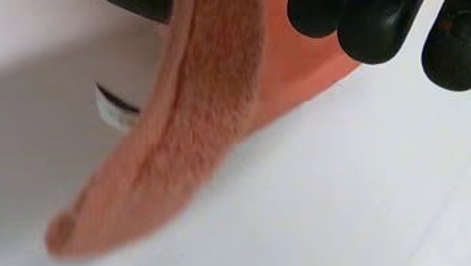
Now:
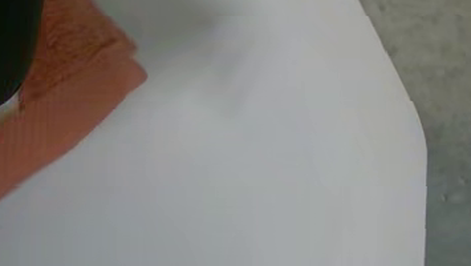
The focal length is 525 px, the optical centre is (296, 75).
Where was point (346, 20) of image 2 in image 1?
out of view
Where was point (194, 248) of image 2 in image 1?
[381, 147]
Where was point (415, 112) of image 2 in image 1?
out of view
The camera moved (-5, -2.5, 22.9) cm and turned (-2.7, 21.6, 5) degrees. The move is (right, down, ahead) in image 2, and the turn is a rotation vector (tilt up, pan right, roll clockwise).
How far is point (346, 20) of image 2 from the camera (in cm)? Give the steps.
Match in image 1: out of view, so can't triangulate
Depth: about 50.7 cm
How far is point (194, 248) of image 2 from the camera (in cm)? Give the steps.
Match in image 1: (381, 147)
Lens distortion: small
Without the rotation = (381, 147) rotated by (2.7, -21.6, -5) degrees = (186, 123)
Parallax in y = 123 - 248 = -125 px
Pixels from centre = 123 - 75 = 48 px
Depth = (focal length * move down - pixels from centre * move ahead) / parallax = (525 * (-2.5) - 48 * 22.9) / (-125) = (-1312.5 - 1099.2) / (-125) = -2411.7 / (-125) = 19.3 cm
